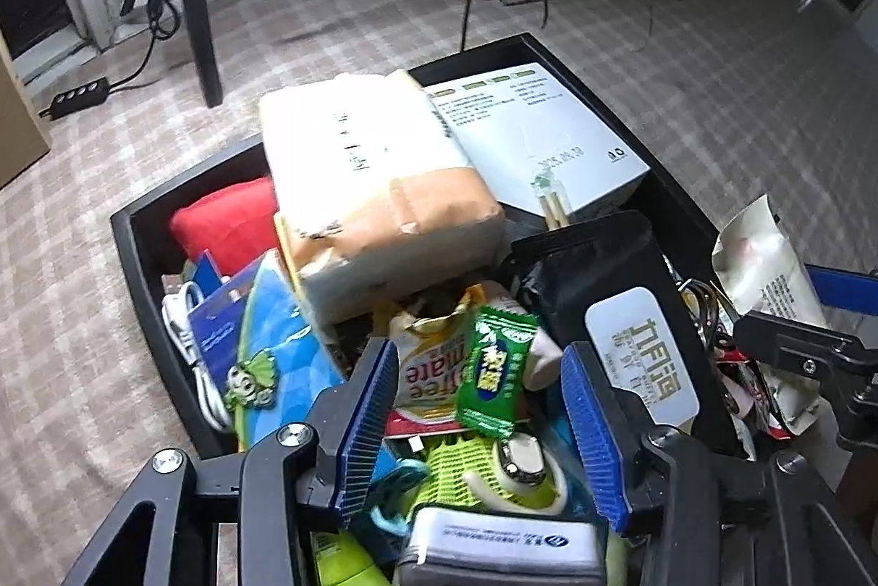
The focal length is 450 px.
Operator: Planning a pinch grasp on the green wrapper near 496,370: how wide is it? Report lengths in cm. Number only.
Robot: 2.3
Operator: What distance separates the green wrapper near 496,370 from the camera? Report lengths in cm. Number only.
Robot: 16.1
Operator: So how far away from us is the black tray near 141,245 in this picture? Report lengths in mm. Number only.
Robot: 198
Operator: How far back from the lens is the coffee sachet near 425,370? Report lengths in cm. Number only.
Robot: 16.6
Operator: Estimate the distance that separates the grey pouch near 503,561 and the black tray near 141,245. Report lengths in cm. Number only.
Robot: 23.6
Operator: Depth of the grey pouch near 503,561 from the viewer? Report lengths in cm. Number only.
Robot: 11.2
